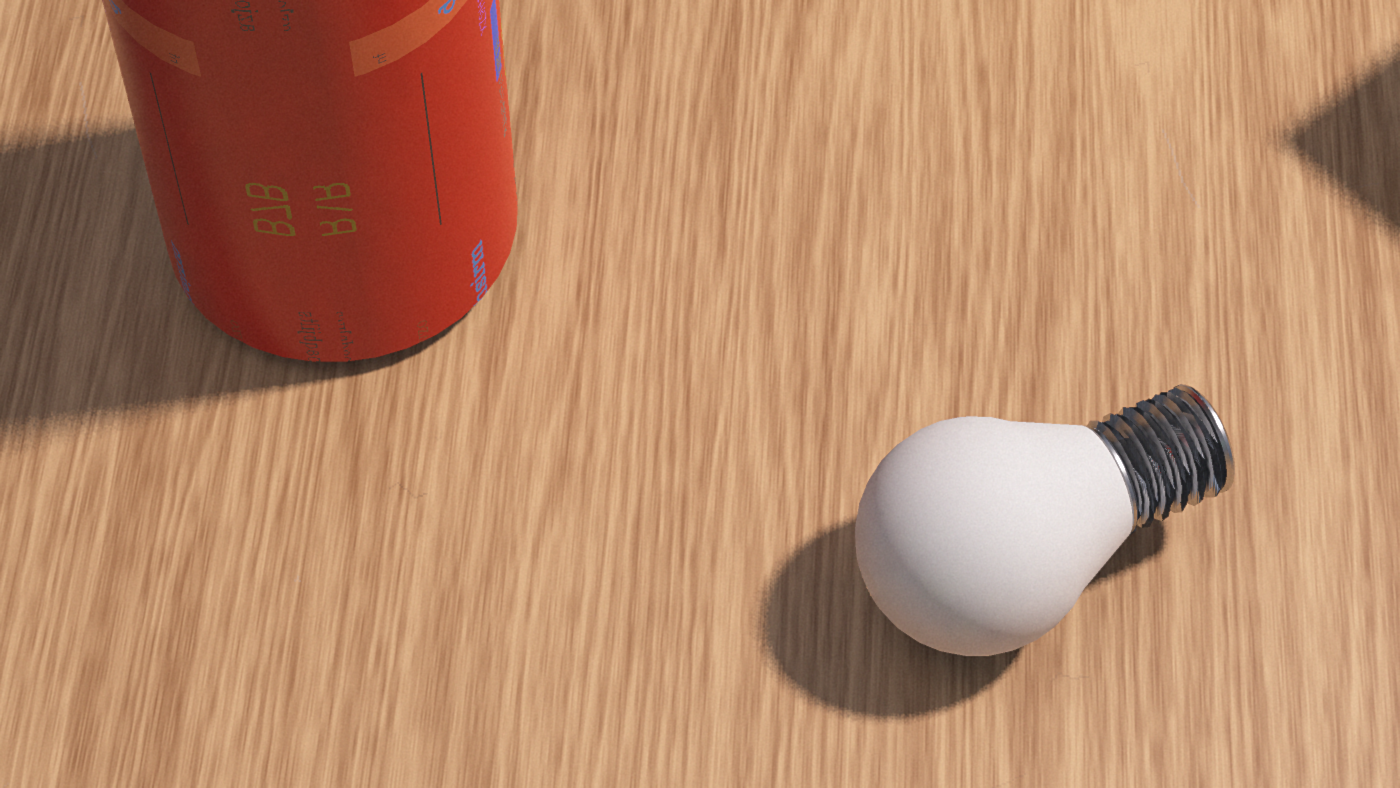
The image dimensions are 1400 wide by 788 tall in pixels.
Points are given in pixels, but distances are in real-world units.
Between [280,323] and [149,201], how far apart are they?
0.065m

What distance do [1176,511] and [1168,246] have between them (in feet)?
0.284

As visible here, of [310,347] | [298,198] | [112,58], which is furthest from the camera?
[112,58]

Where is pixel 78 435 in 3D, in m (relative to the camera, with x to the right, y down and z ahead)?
(-0.141, 0.009, 0.672)

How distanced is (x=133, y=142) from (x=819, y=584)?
205 mm

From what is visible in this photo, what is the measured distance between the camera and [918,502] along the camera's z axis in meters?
0.607

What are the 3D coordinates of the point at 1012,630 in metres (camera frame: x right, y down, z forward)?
(0.064, 0.049, 0.612)

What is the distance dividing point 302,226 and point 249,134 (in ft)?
0.103

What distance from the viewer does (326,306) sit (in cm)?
65.7

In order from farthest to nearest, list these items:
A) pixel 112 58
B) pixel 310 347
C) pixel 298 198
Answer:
1. pixel 112 58
2. pixel 310 347
3. pixel 298 198

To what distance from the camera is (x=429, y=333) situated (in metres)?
0.677

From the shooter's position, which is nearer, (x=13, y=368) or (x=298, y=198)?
(x=298, y=198)

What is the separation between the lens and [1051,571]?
607 mm

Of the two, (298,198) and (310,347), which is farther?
(310,347)

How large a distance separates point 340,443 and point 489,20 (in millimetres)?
107

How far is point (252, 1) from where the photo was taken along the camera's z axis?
22.50 inches

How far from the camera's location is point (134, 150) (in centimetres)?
71.7

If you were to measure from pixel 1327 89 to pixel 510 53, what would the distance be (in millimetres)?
201

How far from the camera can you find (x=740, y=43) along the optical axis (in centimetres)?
73.4

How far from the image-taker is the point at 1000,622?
60.9 cm

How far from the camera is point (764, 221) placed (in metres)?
0.704

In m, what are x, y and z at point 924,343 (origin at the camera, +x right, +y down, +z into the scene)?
(0.052, -0.012, 0.685)
